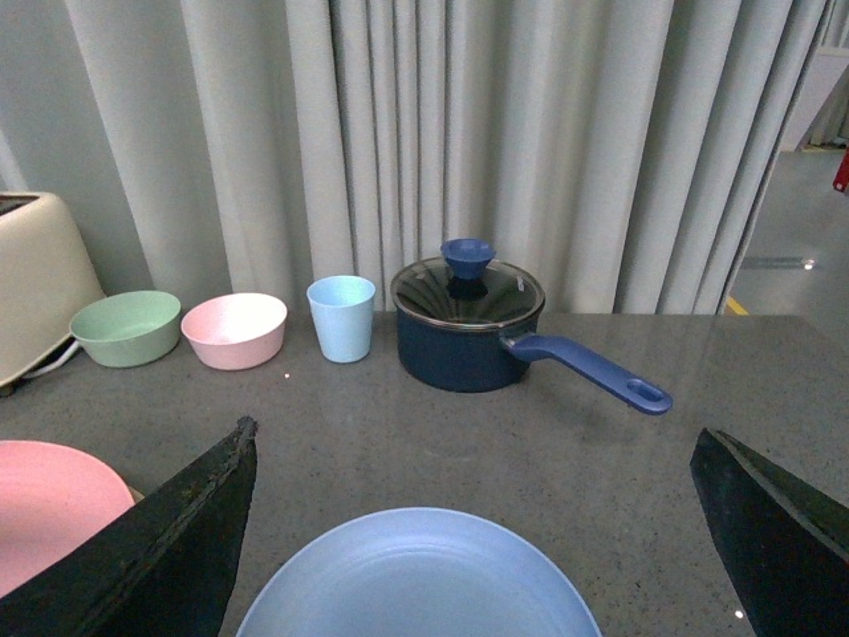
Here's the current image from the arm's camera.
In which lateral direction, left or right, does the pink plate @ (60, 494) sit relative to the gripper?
Left, that's it.
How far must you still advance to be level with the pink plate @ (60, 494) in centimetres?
Something like 21 centimetres.
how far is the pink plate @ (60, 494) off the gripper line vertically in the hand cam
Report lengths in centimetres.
Moving 25 centimetres down aligns it.
